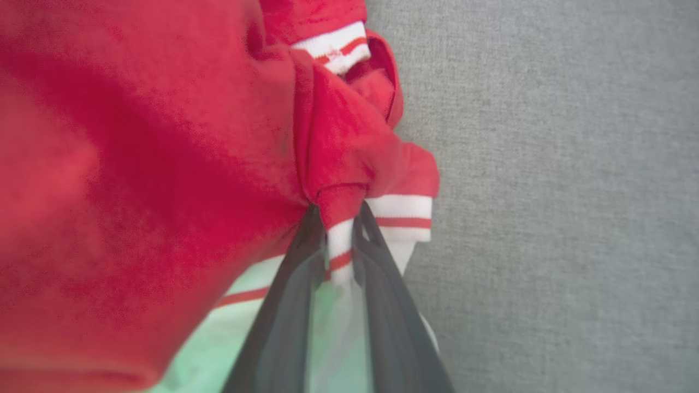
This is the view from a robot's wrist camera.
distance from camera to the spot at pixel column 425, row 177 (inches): 4
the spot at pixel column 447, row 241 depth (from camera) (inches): 4
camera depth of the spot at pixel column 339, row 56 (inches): 4
